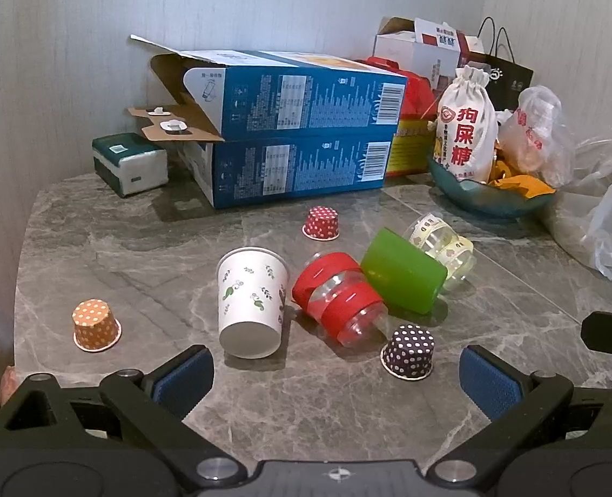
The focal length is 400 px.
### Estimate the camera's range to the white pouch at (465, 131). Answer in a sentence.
Looking through the camera, the white pouch at (465, 131) is about 22.9 in away.

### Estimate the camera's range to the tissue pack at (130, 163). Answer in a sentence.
Looking through the camera, the tissue pack at (130, 163) is about 22.2 in away.

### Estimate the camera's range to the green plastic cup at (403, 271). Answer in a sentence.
Looking through the camera, the green plastic cup at (403, 271) is about 15.2 in away.

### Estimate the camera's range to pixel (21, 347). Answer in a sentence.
Looking through the camera, pixel (21, 347) is about 12.1 in away.

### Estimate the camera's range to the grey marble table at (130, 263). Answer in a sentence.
Looking through the camera, the grey marble table at (130, 263) is about 17.4 in away.

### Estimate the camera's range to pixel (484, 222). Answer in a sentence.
Looking through the camera, pixel (484, 222) is about 24.6 in away.

